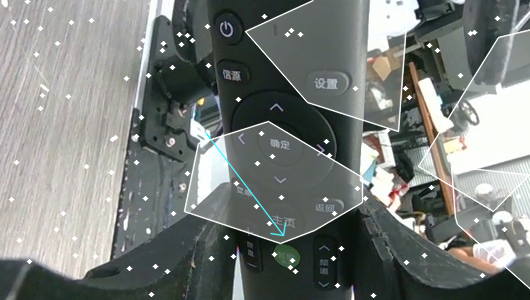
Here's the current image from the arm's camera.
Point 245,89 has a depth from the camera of 10cm.
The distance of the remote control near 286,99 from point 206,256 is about 4cm.
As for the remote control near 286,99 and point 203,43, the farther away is point 203,43.
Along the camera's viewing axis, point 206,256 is 9cm out.
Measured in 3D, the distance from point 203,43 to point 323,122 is 5cm.
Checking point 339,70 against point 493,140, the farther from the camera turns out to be point 493,140.
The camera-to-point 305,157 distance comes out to 11cm.
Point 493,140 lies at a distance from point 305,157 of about 400cm.
